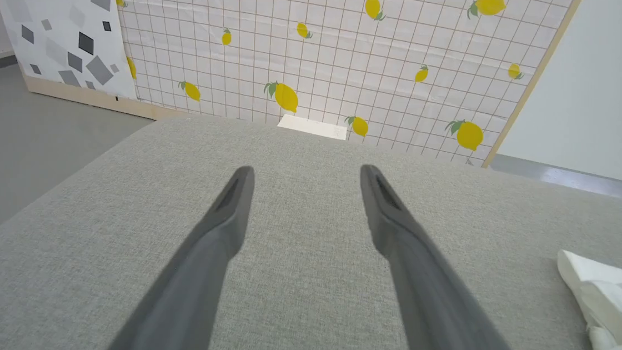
depth from camera for the lemon-print panel @ (330,48)
No need to be exact. Use a full sentence.
=> The distance between the lens and the lemon-print panel @ (330,48) is 78 cm.
Which is nearer to us in this shot, the point at (149,141) or the point at (487,42)? Use a full sentence.
=> In the depth comparison of the point at (149,141) and the point at (487,42), the closer one is the point at (149,141).
From where the camera stands, is the point at (491,264) or the point at (450,101) closer? Use a full sentence.
=> Of the point at (491,264) and the point at (450,101), the lower depth value goes to the point at (491,264).
Between the point at (487,42) and the lemon-print panel @ (330,48), how far is it? No need to be exact. Reply in plain English.
=> Straight-line distance, the lemon-print panel @ (330,48) to the point at (487,42): 42 cm.
What is the true 3D distance from the point at (491,264) to the point at (240,331)? No need to be exact. Use a full sentence.
=> Measured point to point, the point at (491,264) and the point at (240,331) are 22 cm apart.
For the log: distance between the point at (380,133) and the point at (149,141)? No need to be exact. Use a full sentence.
=> The estimated distance from the point at (149,141) to the point at (380,133) is 74 cm.
Between the point at (148,64) and the point at (240,331), which is nearer the lens? Use a full sentence.
=> Looking at the point at (240,331) and the point at (148,64), what sits nearer the lens is the point at (240,331).
Measure the point at (148,64) to the point at (450,101), straight line. No need to be exact. Use a full sentence.
=> A straight line from the point at (148,64) to the point at (450,101) would be 101 cm long.
